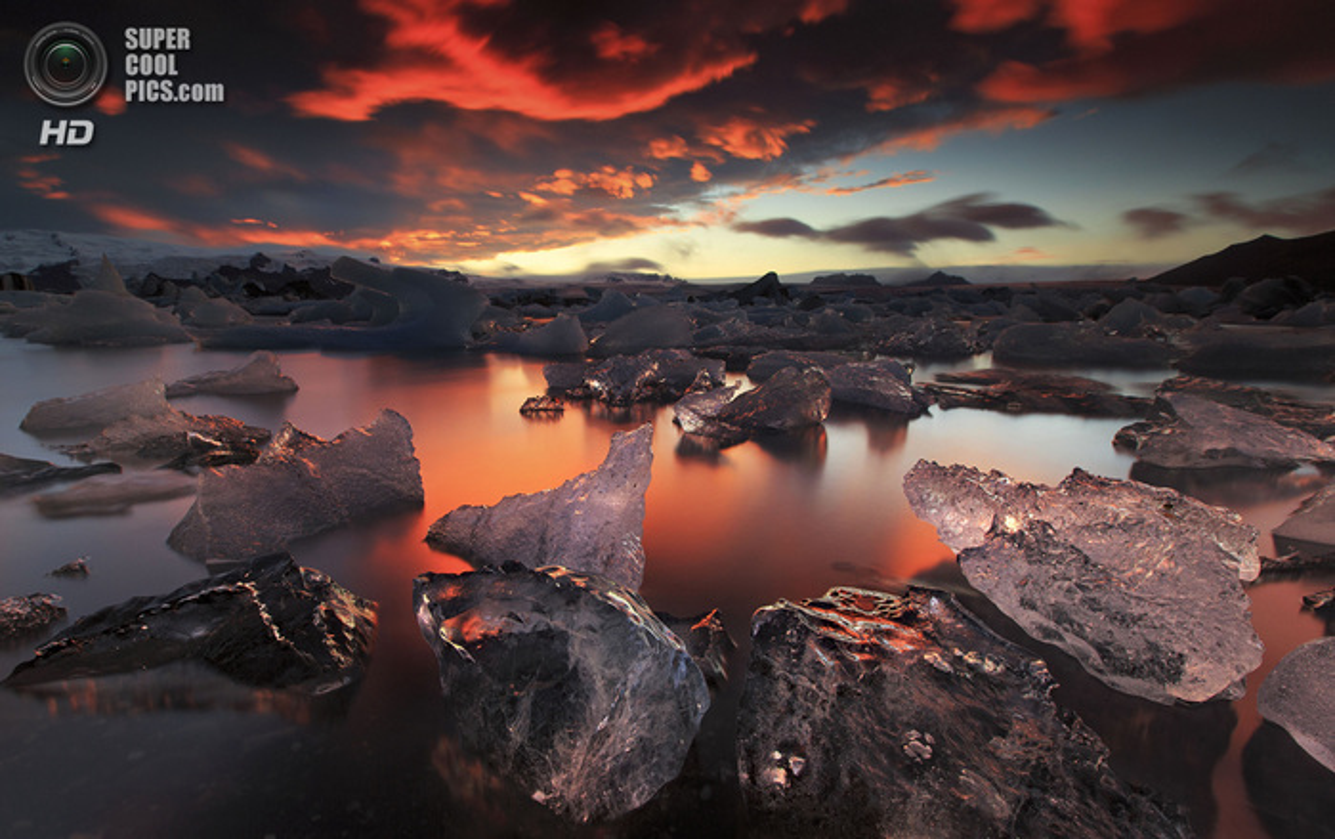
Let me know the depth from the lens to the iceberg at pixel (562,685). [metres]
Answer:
1.45
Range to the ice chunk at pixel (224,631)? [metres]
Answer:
1.72
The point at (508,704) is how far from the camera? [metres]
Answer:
1.44
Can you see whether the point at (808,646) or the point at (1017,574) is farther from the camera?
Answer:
point at (1017,574)
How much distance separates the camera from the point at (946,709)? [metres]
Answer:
1.42
